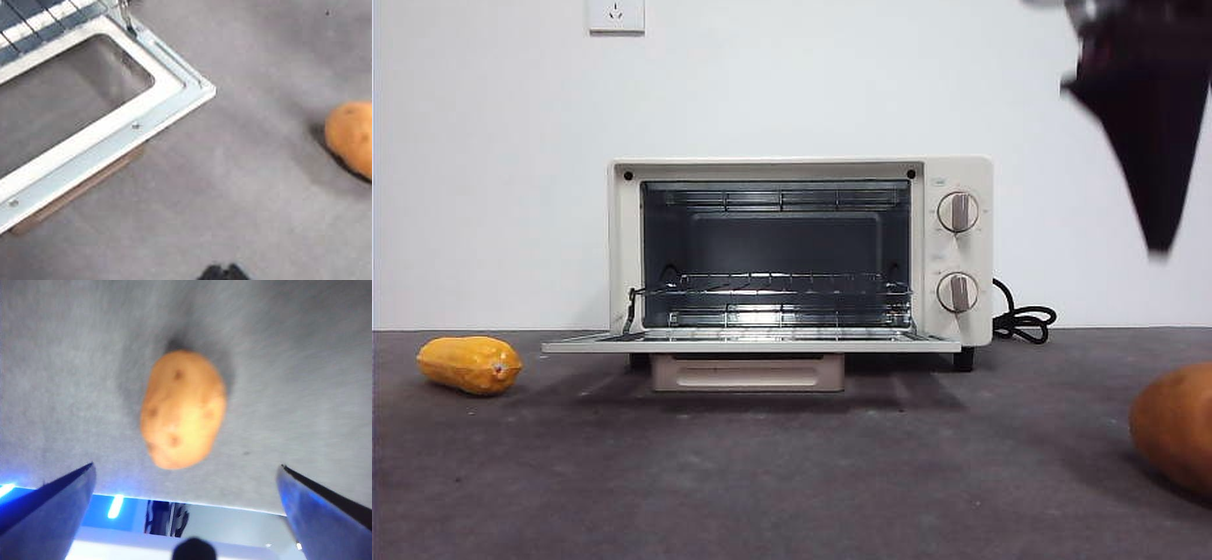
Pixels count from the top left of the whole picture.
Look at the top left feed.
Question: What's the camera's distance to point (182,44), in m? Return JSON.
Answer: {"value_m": 0.684}

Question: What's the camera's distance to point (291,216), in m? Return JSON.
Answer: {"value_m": 0.579}

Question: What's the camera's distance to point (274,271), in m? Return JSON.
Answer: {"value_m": 0.547}

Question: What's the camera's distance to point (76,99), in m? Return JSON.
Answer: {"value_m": 0.632}

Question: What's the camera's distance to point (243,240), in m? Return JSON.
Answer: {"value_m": 0.562}

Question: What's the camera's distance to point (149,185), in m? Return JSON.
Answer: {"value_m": 0.586}

